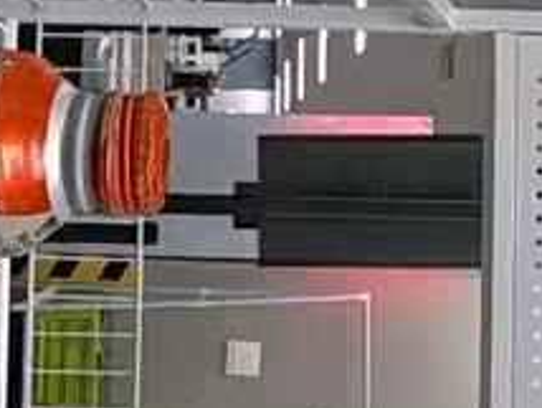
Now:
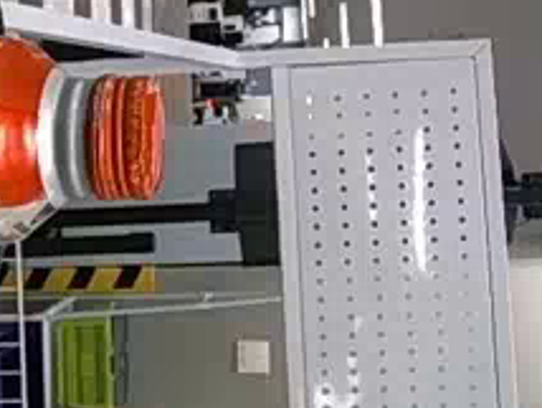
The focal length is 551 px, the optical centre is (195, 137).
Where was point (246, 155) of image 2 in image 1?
[271, 148]
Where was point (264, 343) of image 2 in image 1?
[255, 344]
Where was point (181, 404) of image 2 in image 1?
[163, 404]
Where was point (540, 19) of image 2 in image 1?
hidden
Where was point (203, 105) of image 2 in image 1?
[175, 94]
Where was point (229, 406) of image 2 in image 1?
out of view
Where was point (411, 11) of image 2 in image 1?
hidden
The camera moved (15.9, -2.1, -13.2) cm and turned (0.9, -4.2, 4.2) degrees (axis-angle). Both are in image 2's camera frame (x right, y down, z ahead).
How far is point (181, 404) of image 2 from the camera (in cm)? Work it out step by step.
Same point in image 1: (163, 404)
Lens distortion: small
With the camera's turn undone = (163, 404) rotated by (-0.9, 4.2, -4.2) degrees = (223, 415)
Parallax in x = 223 - 181 = 42 px
Pixels from centre = 223 - 195 = 28 px
Depth = (focal length · move right - pixels from centre · move ahead) / parallax = (551 · 15.9 - 28 · (-13.2)) / 42 = (8760.9 - (-369.6)) / 42 = 9130.5 / 42 = 217.4 cm
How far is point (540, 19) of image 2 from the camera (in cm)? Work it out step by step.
Same point in image 1: hidden, so can't triangulate
Depth ≈ 282.5 cm
